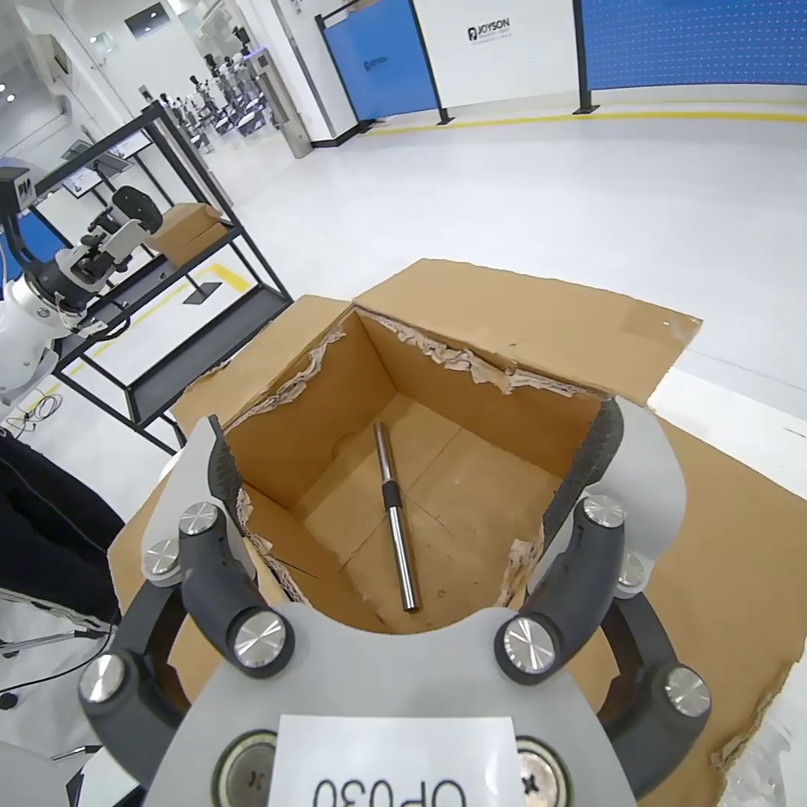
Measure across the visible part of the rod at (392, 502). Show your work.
True size ~ 21.6 cm
Edge pixels: (378, 422), (413, 611)
Apparent size = sqrt((413 - 378)**2 + (611 - 422)**2) = 192 px
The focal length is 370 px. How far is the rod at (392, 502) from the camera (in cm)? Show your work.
Depth = focal length * true size / apparent size = 370 * 21.6 / 192 = 41.6 cm
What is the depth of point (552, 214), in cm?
175.3
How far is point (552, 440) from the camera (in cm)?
32.4
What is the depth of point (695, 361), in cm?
104.1
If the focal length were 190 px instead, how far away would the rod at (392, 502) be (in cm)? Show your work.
Depth = focal length * true size / apparent size = 190 * 21.6 / 192 = 21.4 cm
